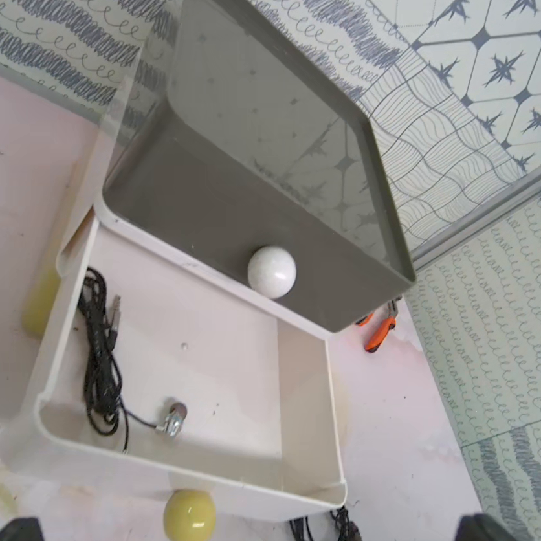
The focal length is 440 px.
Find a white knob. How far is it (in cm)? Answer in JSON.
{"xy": [272, 265], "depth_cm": 24.9}
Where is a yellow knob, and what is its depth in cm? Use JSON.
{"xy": [190, 505], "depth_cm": 23.0}
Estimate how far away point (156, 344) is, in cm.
30.2
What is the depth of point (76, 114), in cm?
47.6
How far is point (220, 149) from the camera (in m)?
0.209
